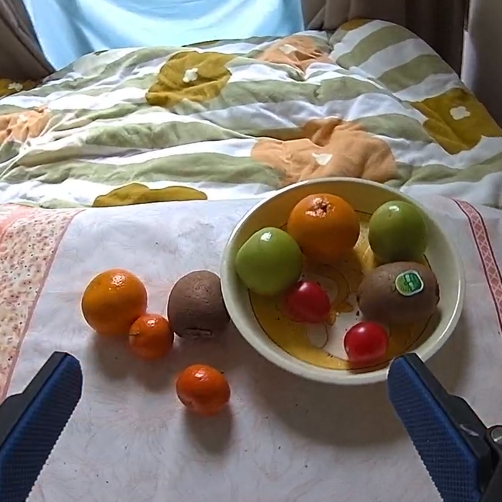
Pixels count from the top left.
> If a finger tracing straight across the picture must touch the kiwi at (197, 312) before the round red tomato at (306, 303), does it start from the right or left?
Left.
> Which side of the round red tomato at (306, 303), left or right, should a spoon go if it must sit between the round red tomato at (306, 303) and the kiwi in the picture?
Left.
